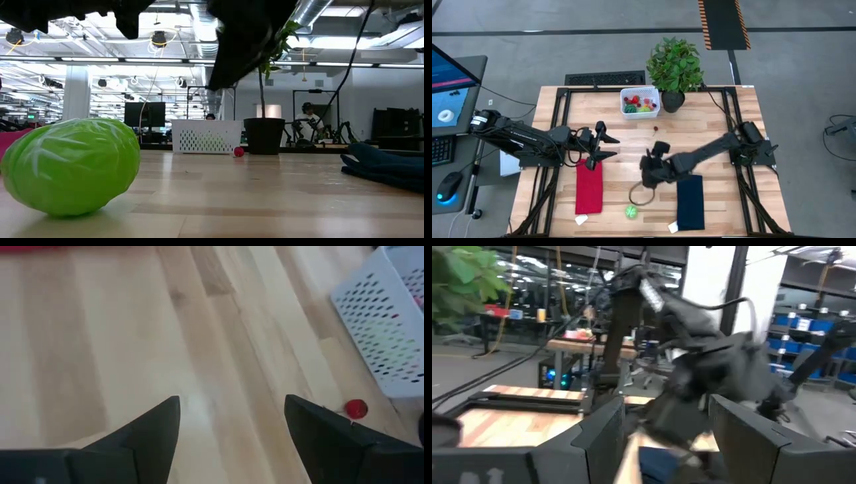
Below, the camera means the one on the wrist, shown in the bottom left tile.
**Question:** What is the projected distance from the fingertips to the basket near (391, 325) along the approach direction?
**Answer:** 6.4 in

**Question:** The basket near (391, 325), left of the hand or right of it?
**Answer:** right

